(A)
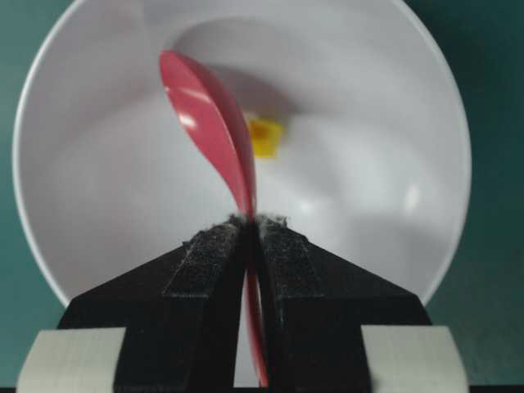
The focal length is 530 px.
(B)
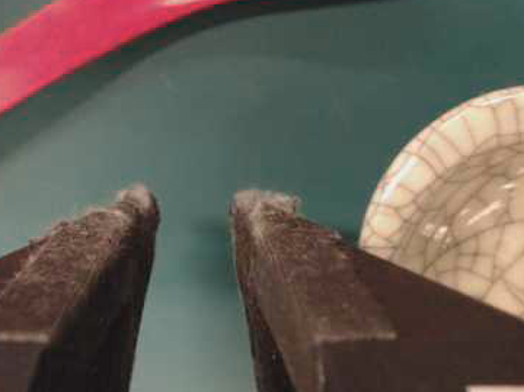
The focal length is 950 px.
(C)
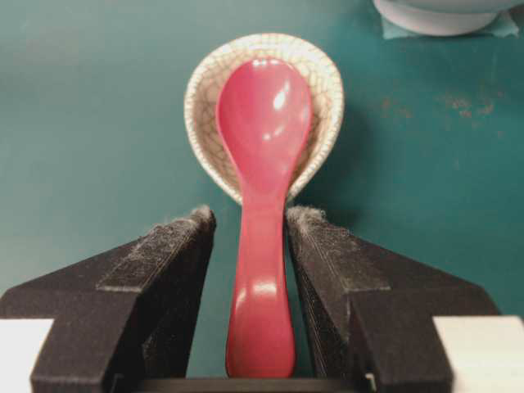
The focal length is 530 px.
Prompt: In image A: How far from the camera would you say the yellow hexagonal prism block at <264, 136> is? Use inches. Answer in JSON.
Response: {"value_in": 8.6}

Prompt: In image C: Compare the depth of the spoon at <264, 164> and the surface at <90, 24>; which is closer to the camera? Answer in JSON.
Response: {"value": "spoon at <264, 164>"}

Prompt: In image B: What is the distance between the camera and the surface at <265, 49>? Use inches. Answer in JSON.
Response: {"value_in": 7.4}

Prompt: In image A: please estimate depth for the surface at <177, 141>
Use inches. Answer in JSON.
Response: {"value_in": 9.0}

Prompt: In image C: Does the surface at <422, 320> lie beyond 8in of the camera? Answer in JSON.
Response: {"value": false}

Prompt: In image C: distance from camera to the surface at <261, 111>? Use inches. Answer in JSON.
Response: {"value_in": 8.7}

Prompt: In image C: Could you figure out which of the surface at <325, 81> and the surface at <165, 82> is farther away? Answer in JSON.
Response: {"value": "surface at <165, 82>"}

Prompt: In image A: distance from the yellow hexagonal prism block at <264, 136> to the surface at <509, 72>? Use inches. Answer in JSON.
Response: {"value_in": 4.1}

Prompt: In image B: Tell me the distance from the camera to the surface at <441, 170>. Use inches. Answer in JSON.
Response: {"value_in": 6.5}

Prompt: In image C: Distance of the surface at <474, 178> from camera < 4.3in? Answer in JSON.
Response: {"value": false}

